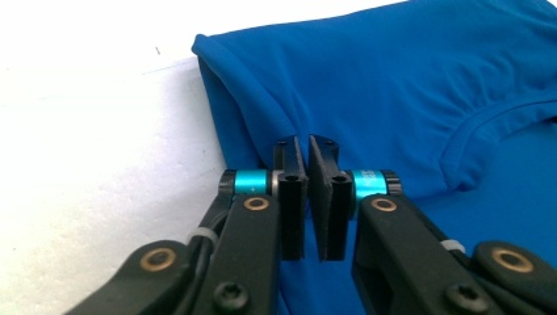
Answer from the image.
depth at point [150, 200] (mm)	111
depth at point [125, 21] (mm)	146
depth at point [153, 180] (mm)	114
